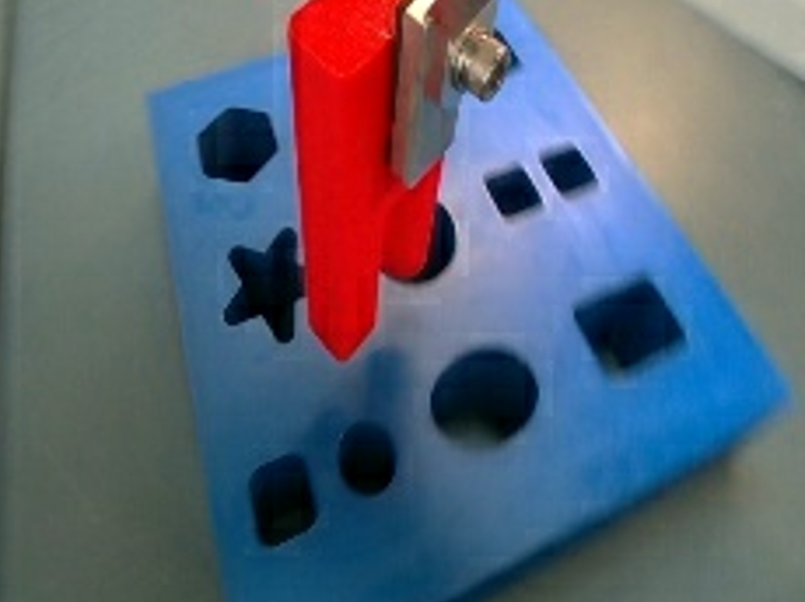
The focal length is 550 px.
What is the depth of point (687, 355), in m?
0.23
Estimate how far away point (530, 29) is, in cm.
32.8
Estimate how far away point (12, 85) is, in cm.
37.9
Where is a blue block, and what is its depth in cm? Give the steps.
Position in the image: (572, 358)
Edge pixels: (192, 391), (701, 262)
Apparent size = √((701 − 192)² + (391 − 262)²) = 525 px
Actual size ≈ 22.8 cm
Distance = focal length × actual size ÷ apparent size = 550 × 22.8 ÷ 525 = 23.9 cm
